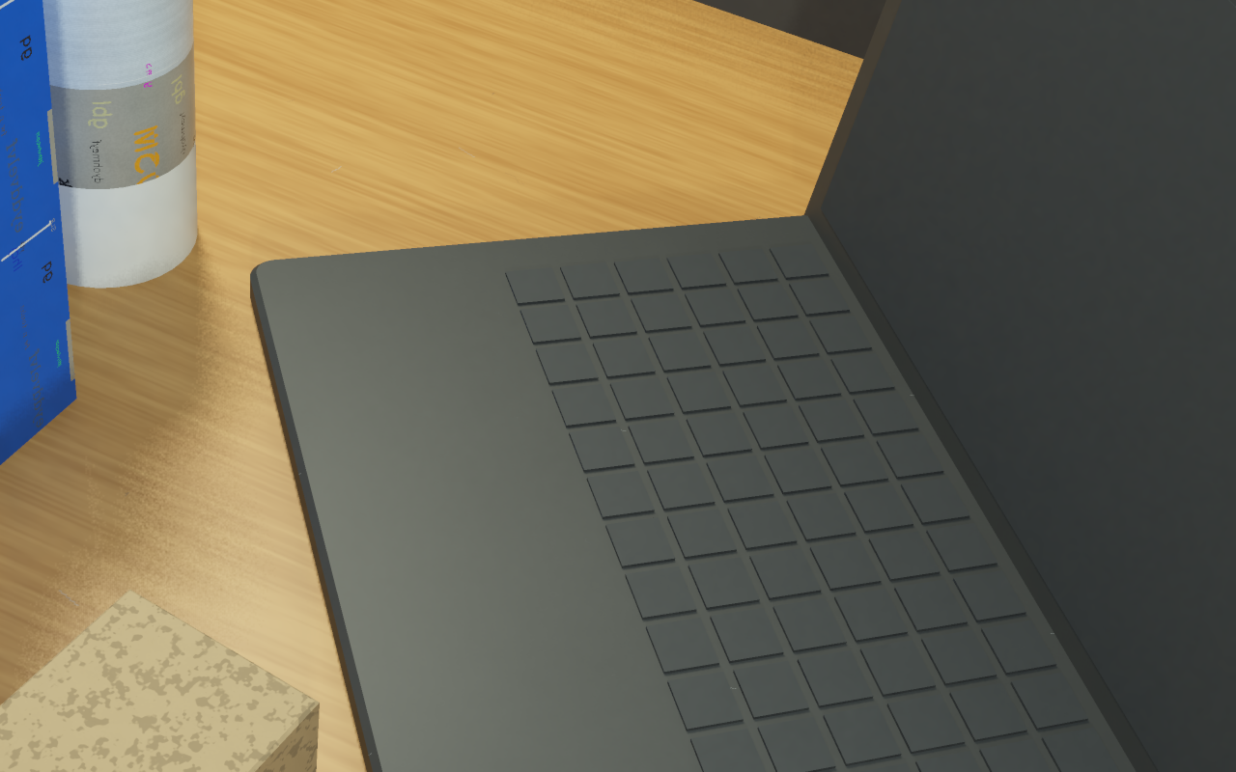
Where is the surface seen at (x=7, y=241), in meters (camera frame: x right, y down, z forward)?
(-0.162, -0.038, 0.481)

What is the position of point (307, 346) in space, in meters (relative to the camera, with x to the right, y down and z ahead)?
(-0.096, -0.012, 0.561)

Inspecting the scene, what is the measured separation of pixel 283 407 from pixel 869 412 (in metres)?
0.182

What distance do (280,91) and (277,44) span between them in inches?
1.22

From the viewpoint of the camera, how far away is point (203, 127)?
2.147 feet

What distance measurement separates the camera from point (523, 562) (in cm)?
50.9

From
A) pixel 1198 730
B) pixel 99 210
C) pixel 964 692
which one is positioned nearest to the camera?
pixel 1198 730

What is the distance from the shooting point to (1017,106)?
526mm

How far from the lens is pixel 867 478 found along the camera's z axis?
1.811 feet

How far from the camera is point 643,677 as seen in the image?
485mm

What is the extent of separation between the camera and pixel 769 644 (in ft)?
1.637

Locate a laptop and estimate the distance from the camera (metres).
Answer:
(813, 439), 0.563 metres

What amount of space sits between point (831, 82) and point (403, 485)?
30.0 cm

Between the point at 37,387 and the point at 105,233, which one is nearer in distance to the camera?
the point at 37,387

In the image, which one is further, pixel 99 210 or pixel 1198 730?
pixel 99 210

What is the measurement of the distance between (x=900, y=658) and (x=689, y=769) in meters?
0.073

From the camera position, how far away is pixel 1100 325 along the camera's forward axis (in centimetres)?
49.3

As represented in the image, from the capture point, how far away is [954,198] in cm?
55.8
